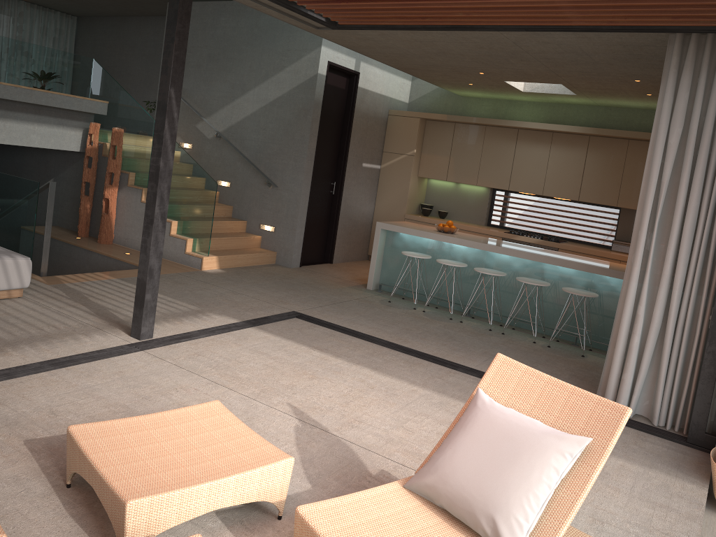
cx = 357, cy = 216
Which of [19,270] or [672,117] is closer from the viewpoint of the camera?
[672,117]

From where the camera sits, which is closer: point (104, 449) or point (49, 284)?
point (104, 449)

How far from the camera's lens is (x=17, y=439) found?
10.4ft

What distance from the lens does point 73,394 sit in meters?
3.78

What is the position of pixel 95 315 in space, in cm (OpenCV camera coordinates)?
(-227, 86, 533)

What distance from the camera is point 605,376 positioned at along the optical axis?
4.97 m

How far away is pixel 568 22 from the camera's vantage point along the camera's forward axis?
13.7 feet

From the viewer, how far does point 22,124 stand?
8.16 meters

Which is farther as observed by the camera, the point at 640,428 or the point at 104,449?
the point at 640,428

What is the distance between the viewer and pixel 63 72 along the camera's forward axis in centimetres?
842

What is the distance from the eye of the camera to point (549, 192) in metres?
9.10

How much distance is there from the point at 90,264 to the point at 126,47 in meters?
8.58

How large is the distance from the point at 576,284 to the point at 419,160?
4.02 meters

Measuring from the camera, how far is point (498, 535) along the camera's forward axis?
2.32 metres

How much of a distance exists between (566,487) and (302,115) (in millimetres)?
6951

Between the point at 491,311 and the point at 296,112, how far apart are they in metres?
3.96

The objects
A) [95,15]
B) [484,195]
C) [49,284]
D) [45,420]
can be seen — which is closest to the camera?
[45,420]

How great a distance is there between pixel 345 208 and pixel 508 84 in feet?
10.2

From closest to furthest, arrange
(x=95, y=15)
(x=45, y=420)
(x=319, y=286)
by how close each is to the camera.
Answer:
(x=45, y=420), (x=319, y=286), (x=95, y=15)

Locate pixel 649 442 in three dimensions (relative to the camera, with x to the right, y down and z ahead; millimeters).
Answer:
(2054, 1591, 4358)

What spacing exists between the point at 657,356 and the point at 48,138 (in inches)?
309

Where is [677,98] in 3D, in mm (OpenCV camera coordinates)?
(2383, -879, 4613)

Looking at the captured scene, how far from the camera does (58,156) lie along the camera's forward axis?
31.1 feet
